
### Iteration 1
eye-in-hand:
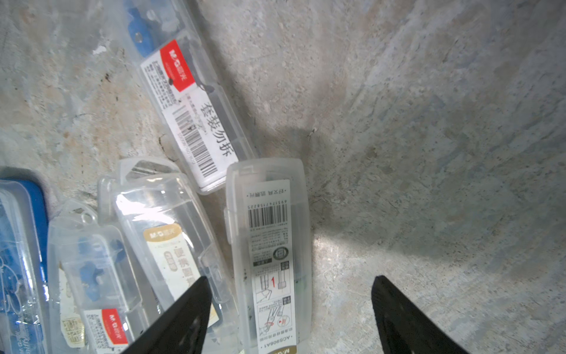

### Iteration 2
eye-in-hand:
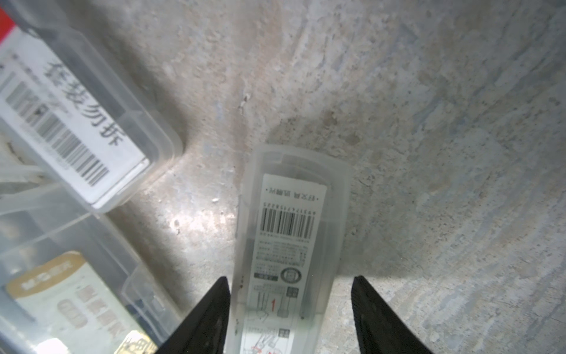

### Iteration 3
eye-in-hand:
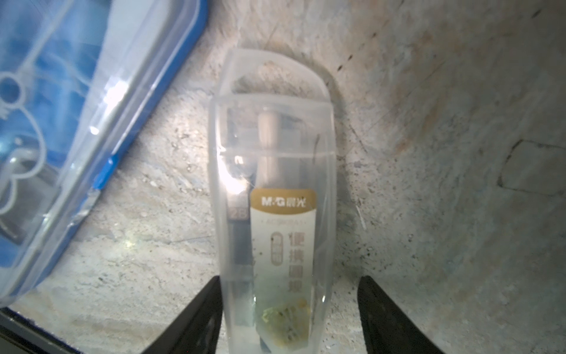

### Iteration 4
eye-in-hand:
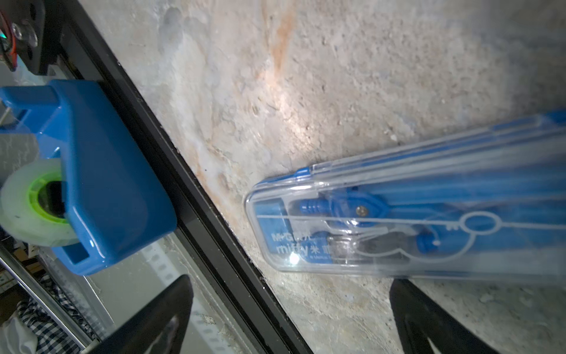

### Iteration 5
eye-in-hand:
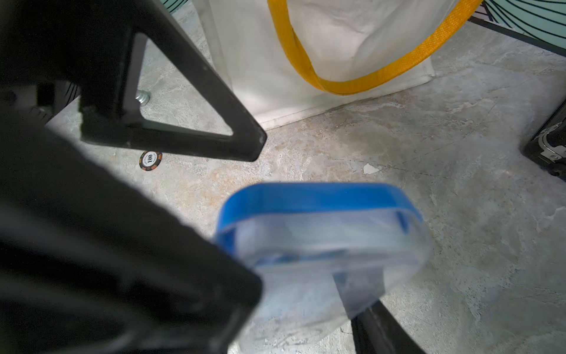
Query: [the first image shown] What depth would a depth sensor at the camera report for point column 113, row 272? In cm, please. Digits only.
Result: 12.8
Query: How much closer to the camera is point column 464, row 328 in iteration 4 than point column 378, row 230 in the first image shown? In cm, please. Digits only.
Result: 6.7
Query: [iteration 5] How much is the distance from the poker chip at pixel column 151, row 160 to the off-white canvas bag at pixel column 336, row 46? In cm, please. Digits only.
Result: 32.9
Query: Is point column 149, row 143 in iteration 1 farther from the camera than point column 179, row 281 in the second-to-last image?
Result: yes
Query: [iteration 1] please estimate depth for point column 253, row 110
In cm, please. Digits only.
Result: 12.9
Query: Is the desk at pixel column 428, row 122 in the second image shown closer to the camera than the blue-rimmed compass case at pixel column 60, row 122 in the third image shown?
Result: no
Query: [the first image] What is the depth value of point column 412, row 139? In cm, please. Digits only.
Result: 11.8
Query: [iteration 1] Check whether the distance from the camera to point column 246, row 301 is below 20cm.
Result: yes
